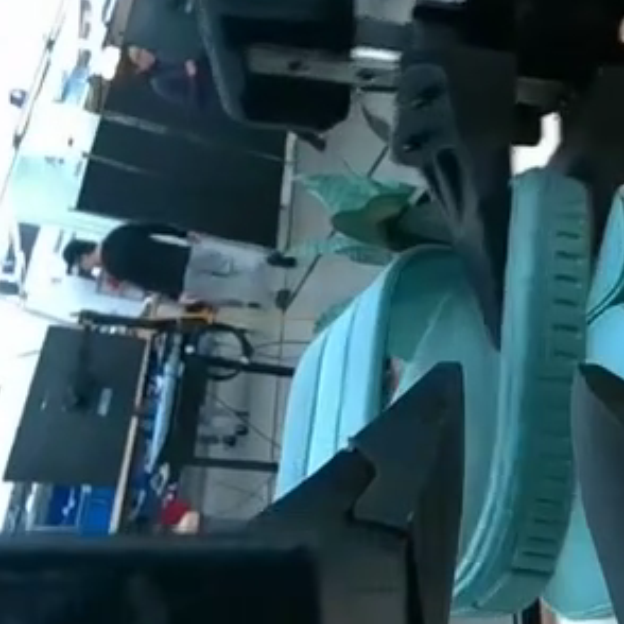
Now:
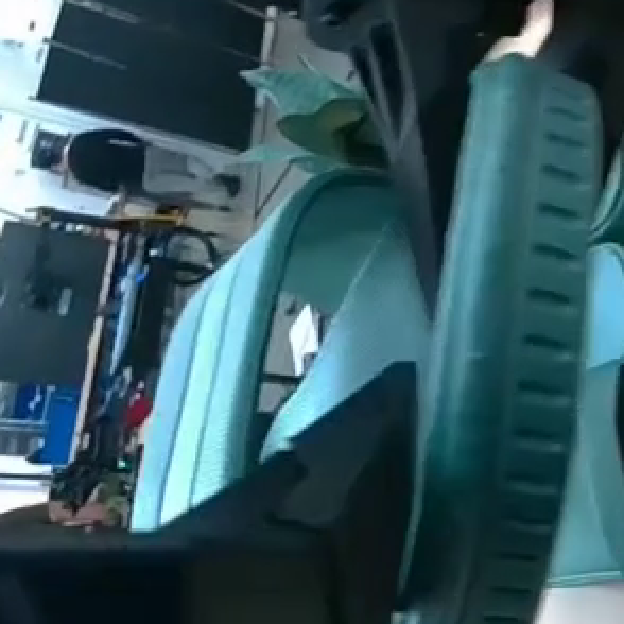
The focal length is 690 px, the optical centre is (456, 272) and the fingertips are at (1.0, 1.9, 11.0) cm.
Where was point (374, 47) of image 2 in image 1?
[439, 163]
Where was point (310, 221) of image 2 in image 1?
[403, 284]
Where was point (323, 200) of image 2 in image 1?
[415, 272]
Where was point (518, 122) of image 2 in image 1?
[541, 211]
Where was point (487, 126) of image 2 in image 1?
[523, 215]
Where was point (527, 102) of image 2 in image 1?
[546, 197]
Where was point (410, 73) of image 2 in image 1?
[470, 180]
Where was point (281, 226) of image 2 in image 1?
[386, 287]
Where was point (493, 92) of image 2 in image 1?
[525, 192]
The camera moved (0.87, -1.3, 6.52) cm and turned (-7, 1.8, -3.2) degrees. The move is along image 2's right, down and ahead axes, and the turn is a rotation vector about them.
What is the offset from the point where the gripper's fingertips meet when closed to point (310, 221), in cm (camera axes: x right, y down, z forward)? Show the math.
Match in image 1: (403, 284)
Lens distortion: small
With the camera's turn undone = (403, 284) rotated by (7, -1.8, 3.2) degrees = (383, 196)
Parallax in x = 383 - 310 = 73 px
Pixels from centre = 383 - 456 = -73 px
Depth = (focal length · move right - pixels from centre · move ahead) / parallax = (690 · 0.87 - (-73) · 6.52) / 73 = (600.3 - (-475.96)) / 73 = 1076.26 / 73 = 14.7 cm
Right of the camera = (x - centre x) · depth / focal length = (310 - 456) · 14.7 / 690 = -3.1 cm
Down from the camera = (y - centre y) · depth / focal length = (221 - 272) · 14.7 / 690 = -1.1 cm
Offset = (right, down, depth) - fingertips = (-3.1, -1.1, 14.7) - (1.0, 1.9, 11.0) = (-4.1, -3.0, 3.7) cm
Between the fingers? no
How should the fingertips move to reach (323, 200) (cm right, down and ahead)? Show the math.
Match in image 1: (415, 272)
Lens distortion: small
With the camera's turn undone = (415, 272) rotated by (7, -1.8, 3.2) degrees = (395, 184)
Parallax in x = 395 - 323 = 72 px
Pixels from centre = 395 - 456 = -61 px
Depth = (focal length · move right - pixels from centre · move ahead) / parallax = (690 · 0.87 - (-61) · 6.52) / 72 = (600.3 - (-397.72)) / 72 = 998.02 / 72 = 13.9 cm
Right of the camera = (x - centre x) · depth / focal length = (323 - 456) · 13.9 / 690 = -2.7 cm
Down from the camera = (y - centre y) · depth / focal length = (200 - 272) · 13.9 / 690 = -1.5 cm
Offset = (right, down, depth) - fingertips = (-2.7, -1.5, 13.9) - (1.0, 1.9, 11.0) = (-3.7, -3.4, 2.9) cm
Between the fingers? no
